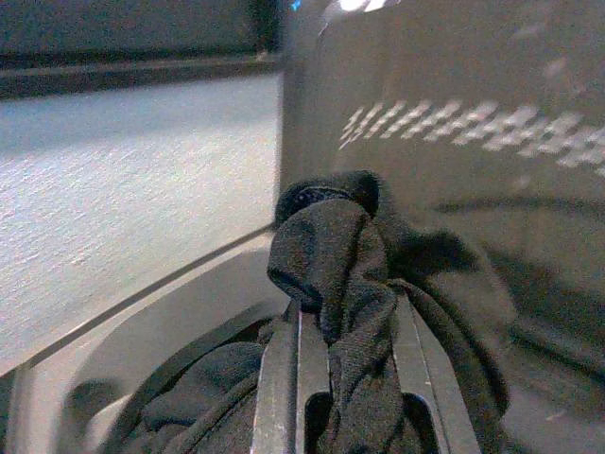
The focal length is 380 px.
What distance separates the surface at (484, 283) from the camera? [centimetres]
~11.4 cm

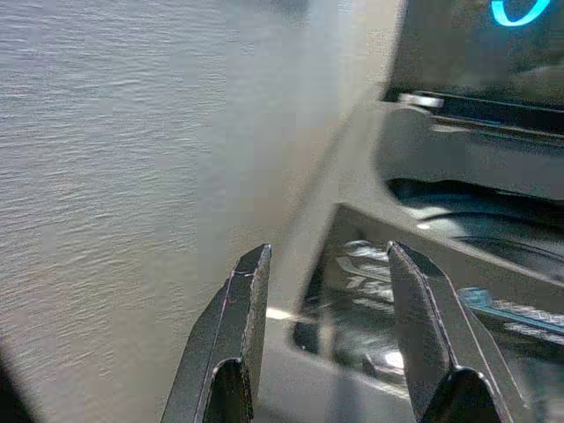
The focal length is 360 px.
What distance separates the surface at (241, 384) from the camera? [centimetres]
~6.9 cm

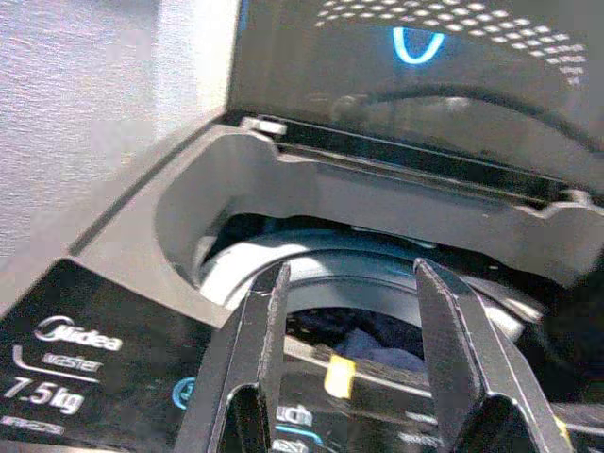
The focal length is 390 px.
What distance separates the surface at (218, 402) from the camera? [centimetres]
~6.5 cm

